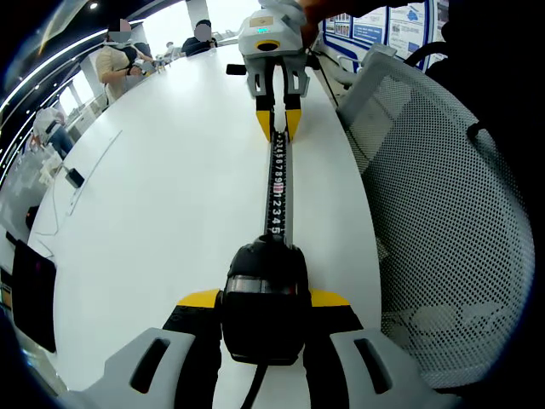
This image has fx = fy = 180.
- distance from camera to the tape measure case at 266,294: 8 cm
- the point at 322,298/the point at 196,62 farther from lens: the point at 196,62
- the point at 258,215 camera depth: 20 cm
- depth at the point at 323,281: 16 cm
